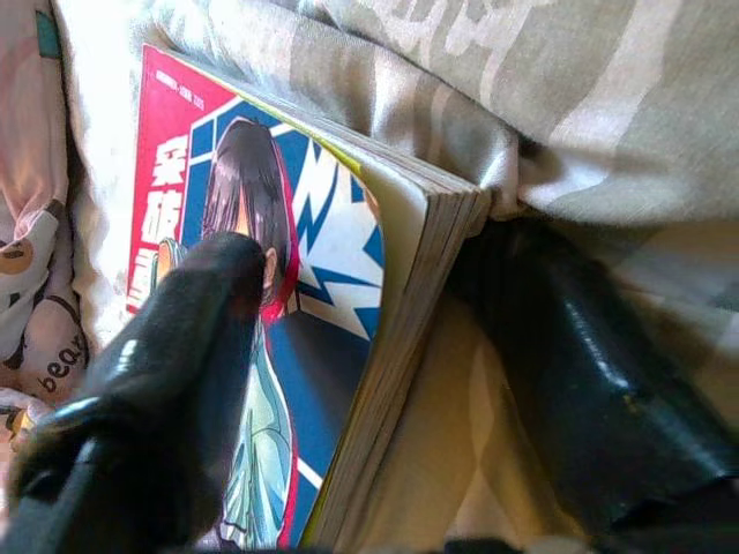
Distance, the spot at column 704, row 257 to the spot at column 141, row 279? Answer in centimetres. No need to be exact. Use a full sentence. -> In the real scene, the spot at column 704, row 257 and the spot at column 141, row 279 are separated by 19 cm, point to point.
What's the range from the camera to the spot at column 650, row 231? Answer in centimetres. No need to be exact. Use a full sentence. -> The camera sees the spot at column 650, row 231 at a depth of 7 cm.
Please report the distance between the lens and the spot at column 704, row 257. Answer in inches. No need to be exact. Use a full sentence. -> Seen from the camera, the spot at column 704, row 257 lies at a depth of 3 in.
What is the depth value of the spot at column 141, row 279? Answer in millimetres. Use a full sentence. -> The spot at column 141, row 279 is at a depth of 188 mm.
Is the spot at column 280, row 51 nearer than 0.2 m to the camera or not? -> Yep.
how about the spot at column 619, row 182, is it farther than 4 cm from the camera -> Yep.
